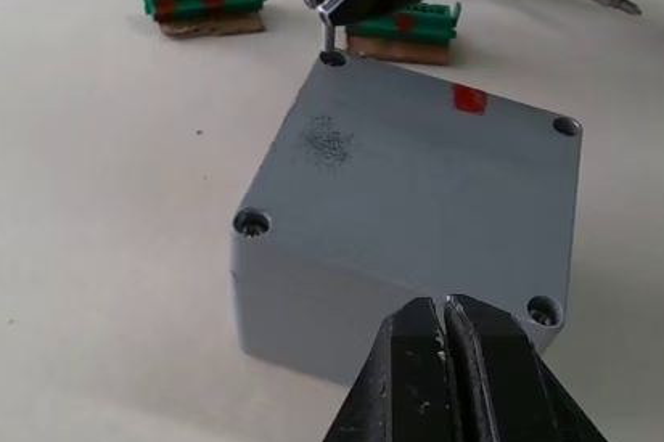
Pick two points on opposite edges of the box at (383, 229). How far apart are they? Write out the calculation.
Real span ≈ 7.7 cm
Edge pixels: (246, 190), (569, 282)
Span in pixels = √((569 - 246)² + (282 - 190)²) = 336 px
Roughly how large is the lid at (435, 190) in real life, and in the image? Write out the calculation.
Real span ≈ 7.6 cm
Edge pixels: (271, 144), (572, 229)
Span in pixels = √((572 - 271)² + (229 - 144)²) = 313 px
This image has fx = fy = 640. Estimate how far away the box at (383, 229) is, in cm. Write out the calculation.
Distance = focal length × real span / span in pixels = 640 × 7.7 / 336 = 14.7 cm
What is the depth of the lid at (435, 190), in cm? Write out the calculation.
Distance = focal length × real span / span in pixels = 640 × 7.6 / 313 = 15.5 cm
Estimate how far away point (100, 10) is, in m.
0.260
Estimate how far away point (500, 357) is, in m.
0.074
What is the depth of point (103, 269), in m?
0.193
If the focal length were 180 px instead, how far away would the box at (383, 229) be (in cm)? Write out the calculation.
Distance = focal length × real span / span in pixels = 180 × 7.7 / 336 = 4.1 cm
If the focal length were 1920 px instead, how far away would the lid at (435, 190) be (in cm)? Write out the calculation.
Distance = focal length × real span / span in pixels = 1920 × 7.6 / 313 = 46.6 cm
